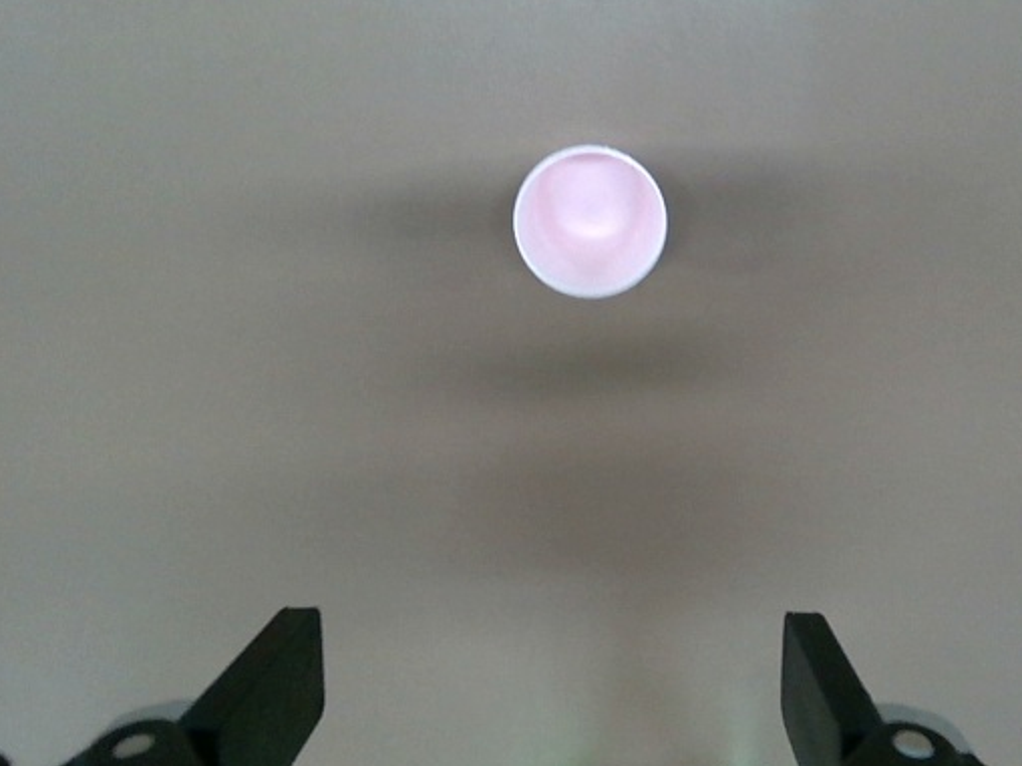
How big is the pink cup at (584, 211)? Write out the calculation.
Actual size ≈ 8.3 cm
Endpoints: (555, 152), (625, 291)
Size in the image = √((625 − 555)² + (291 − 152)²) = 156 px
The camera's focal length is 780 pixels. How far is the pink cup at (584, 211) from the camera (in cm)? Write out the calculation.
Depth = focal length × actual size ÷ size in the image = 780 × 8.3 ÷ 156 = 41.5 cm
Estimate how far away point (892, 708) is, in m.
0.616
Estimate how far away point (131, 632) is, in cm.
57.7
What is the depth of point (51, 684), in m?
0.594
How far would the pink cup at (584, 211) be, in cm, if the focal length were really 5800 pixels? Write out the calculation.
Depth = focal length × actual size ÷ size in the image = 5800 × 8.3 ÷ 156 = 308.6 cm
